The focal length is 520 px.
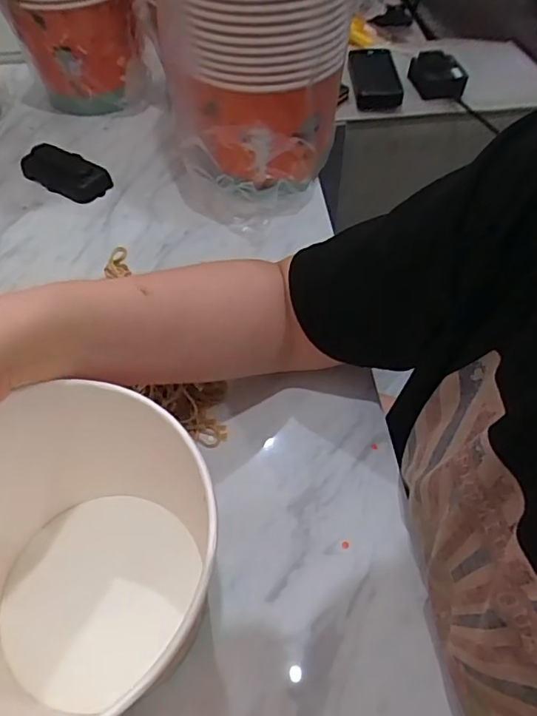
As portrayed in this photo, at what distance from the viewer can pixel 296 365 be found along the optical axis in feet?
1.376

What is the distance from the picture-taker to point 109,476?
0.380m

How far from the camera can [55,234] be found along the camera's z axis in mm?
556

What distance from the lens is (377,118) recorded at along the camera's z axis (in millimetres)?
833

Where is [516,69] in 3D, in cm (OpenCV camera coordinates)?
(39.9, -46.3, 84.4)

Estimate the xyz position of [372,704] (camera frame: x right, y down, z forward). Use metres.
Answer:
(0.063, 0.209, 0.317)

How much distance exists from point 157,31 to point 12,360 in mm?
563

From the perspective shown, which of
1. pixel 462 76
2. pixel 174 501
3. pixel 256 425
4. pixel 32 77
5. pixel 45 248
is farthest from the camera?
pixel 462 76

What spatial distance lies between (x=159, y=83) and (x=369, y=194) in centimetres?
37.2

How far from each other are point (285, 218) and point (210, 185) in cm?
8.8

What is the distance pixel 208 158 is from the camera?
0.512 m

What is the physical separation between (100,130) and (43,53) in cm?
10.2

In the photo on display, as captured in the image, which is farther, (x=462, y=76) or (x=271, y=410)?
(x=462, y=76)

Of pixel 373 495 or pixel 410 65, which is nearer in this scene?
pixel 373 495

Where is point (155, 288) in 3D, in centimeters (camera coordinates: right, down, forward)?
(-6.7, -4.1, 31.3)

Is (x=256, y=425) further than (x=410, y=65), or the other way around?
(x=410, y=65)

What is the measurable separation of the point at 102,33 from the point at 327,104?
296 millimetres

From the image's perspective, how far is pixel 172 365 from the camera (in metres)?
0.339

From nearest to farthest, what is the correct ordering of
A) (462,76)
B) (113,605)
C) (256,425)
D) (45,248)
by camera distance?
(113,605), (256,425), (45,248), (462,76)

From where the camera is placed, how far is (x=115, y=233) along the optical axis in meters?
0.555

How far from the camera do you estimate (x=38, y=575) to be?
13.57 inches

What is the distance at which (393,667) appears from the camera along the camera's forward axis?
328mm

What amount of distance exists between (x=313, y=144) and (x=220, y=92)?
113 millimetres
